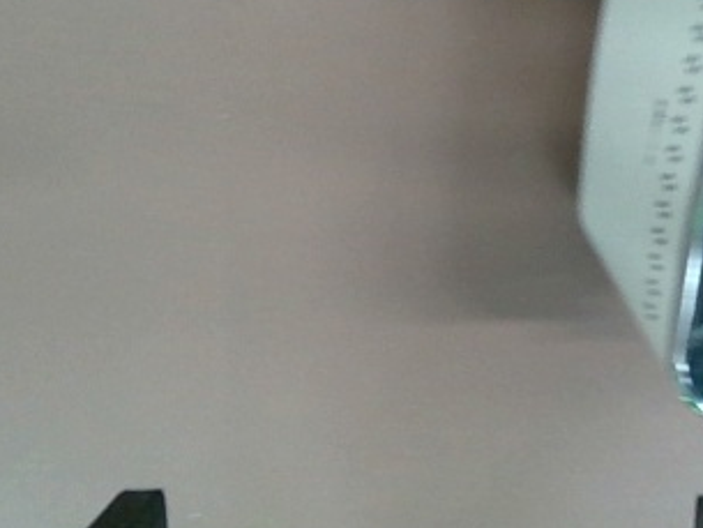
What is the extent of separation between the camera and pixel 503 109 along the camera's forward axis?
1.641ft

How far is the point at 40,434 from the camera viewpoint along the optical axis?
23.34 inches

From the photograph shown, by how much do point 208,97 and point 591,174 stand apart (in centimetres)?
21.2

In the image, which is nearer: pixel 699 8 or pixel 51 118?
pixel 699 8

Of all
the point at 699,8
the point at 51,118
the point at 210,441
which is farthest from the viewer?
the point at 210,441

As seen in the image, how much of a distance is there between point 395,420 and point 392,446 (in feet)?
0.07

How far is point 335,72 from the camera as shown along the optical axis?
486 millimetres

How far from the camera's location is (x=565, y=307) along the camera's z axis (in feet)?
1.86

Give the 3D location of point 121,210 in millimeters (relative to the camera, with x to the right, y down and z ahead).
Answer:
(-126, -31, 522)

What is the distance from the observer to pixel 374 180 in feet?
1.70

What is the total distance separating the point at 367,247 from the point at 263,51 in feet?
0.43

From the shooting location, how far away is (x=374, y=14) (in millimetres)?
471

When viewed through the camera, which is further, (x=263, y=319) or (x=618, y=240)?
(x=263, y=319)

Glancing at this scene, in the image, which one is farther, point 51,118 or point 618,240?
point 51,118

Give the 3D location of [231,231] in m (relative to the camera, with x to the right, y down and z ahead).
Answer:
(-0.067, -0.019, 0.531)

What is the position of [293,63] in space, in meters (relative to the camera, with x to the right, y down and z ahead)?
(-0.030, -0.108, 0.483)

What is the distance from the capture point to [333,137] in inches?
19.89

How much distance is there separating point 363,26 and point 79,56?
145mm

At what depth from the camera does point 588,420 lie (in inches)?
24.25

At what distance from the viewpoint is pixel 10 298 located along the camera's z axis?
0.55m

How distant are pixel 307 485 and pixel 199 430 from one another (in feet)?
0.28

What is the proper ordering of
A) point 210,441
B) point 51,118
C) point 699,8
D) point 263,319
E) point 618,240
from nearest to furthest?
point 699,8 < point 618,240 < point 51,118 < point 263,319 < point 210,441

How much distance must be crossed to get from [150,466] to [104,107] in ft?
0.80
